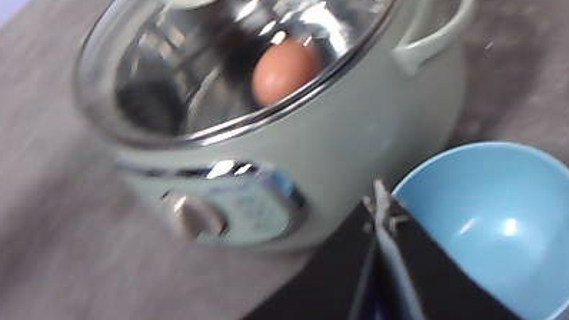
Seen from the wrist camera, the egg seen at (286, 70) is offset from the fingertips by six centimetres to the left.
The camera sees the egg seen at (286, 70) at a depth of forty-four centimetres.
